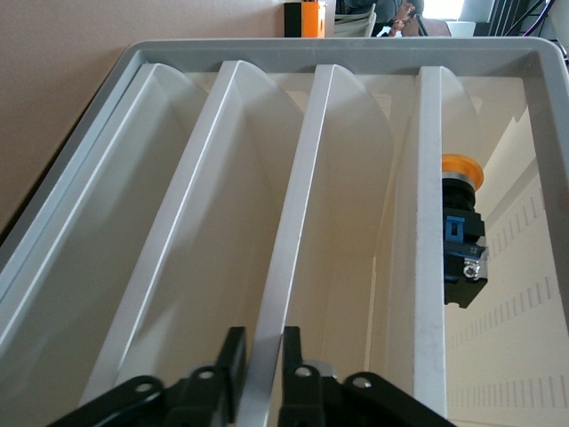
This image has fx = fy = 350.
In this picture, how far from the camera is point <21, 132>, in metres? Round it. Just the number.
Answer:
0.19
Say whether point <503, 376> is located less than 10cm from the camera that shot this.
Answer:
Nope.
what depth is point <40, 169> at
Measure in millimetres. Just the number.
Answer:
200
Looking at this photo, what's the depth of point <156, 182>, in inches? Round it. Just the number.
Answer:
10
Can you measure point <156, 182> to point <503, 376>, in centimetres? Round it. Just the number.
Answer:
28
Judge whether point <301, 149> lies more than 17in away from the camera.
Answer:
Nope.
